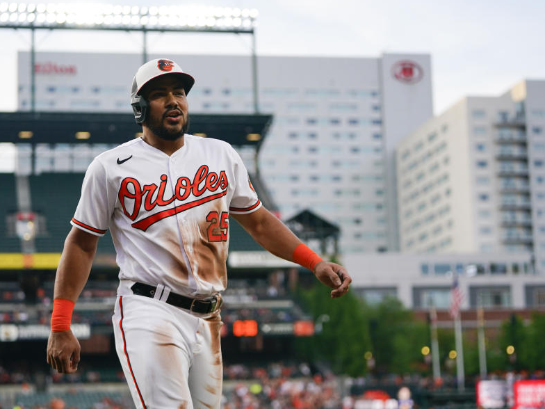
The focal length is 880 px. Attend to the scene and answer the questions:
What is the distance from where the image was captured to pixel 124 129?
50792mm

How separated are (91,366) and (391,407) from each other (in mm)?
16719

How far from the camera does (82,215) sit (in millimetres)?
4584

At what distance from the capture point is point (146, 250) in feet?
15.1

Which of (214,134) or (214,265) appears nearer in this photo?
(214,265)

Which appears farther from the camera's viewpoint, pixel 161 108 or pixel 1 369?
pixel 1 369

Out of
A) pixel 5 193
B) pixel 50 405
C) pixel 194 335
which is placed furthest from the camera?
pixel 5 193

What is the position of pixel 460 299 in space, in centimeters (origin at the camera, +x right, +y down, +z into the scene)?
(972, 490, 4534)

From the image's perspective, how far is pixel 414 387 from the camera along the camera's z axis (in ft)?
128

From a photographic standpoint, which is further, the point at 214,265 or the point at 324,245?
the point at 324,245

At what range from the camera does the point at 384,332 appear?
75.1m

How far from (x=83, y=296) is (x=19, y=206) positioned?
24.0 feet

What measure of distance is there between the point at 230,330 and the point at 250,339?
6.75ft

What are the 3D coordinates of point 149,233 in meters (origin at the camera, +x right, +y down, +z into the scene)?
(-0.64, 0.15, 4.59)

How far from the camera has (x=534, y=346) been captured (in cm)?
6505

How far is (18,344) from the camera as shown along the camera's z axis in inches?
1742

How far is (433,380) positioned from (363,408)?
11908mm

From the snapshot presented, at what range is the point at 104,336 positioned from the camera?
43872 millimetres

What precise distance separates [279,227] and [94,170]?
112 cm

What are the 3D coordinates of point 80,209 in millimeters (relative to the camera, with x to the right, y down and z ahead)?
(-1008, 27, 4596)

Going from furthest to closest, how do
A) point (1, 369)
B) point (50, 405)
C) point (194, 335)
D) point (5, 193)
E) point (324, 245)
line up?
point (324, 245), point (5, 193), point (1, 369), point (50, 405), point (194, 335)

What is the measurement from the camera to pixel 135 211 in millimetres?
4612

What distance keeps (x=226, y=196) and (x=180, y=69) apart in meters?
0.74
